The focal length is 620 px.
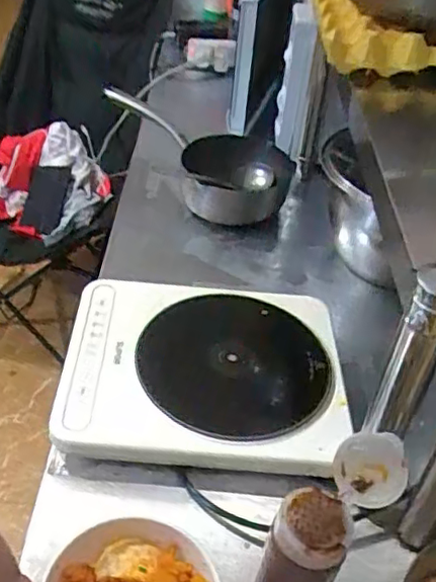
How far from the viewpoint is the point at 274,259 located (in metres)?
0.918

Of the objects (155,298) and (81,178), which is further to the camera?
(81,178)

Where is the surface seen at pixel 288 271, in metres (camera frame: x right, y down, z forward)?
(0.104, -0.028, 0.921)

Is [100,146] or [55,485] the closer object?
[55,485]

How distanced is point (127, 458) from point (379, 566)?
0.827 ft

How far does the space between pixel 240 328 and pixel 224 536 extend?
24.0 centimetres

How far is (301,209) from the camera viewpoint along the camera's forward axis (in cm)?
104.2

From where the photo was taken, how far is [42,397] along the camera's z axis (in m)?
1.512

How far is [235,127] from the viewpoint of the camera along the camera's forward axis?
1271mm

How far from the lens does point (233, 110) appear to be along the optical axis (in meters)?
1.285

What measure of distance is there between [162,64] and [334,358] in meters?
0.948

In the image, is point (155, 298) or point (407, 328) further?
point (155, 298)

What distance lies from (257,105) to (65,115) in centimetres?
75.8

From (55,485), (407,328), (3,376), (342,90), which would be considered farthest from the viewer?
(3,376)

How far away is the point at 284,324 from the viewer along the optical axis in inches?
29.06

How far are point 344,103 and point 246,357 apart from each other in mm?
372

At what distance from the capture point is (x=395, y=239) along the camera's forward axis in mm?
817

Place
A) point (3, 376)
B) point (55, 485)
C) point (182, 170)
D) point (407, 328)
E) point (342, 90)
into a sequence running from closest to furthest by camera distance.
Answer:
point (407, 328), point (55, 485), point (342, 90), point (182, 170), point (3, 376)

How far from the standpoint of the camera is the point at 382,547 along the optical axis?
1.863ft

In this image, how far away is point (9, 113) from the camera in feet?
5.491

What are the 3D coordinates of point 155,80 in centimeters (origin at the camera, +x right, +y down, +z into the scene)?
(-14.2, -47.2, 139.0)

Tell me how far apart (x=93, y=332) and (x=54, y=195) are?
1.014 meters

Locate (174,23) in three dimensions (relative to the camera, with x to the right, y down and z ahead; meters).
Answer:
(-0.108, -0.655, 1.529)
